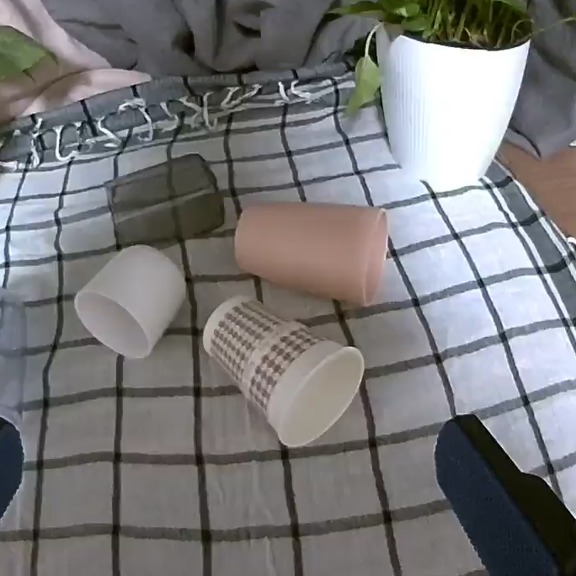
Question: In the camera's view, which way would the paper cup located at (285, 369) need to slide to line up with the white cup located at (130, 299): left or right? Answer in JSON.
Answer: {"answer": "left"}

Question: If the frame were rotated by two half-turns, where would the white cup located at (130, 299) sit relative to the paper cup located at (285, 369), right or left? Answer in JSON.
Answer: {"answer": "left"}

